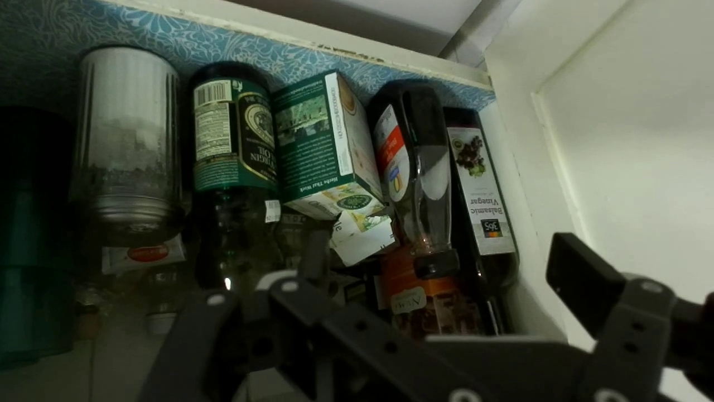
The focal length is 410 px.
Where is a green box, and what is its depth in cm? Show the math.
Pixel: (326, 151)
Opposite edges: (310, 78), (335, 217)
Span in pixels = sqrt((335 - 310)^2 + (217 - 78)^2) = 141 px
Actual span ≈ 12.8 cm
Distance from the camera = focal length * actual span / span in pixels = 410 * 12.8 / 141 = 37.2 cm
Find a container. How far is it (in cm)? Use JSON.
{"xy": [125, 188], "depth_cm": 27.3}
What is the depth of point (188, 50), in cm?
31.8
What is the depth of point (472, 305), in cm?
45.3
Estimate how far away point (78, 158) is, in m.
0.279
